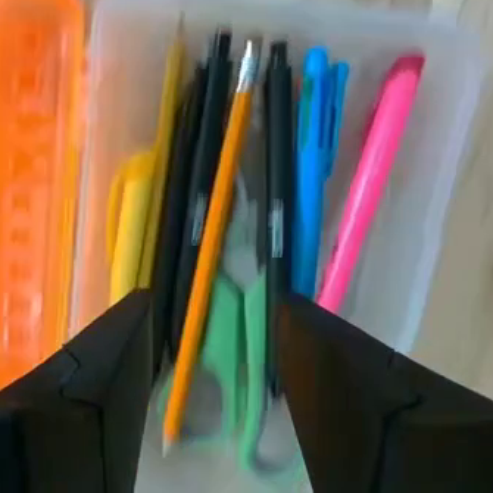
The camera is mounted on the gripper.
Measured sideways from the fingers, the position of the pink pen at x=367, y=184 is 63 mm to the right.
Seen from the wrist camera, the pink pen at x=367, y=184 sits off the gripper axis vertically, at 10 mm up.
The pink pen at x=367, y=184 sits 183 mm from the camera.
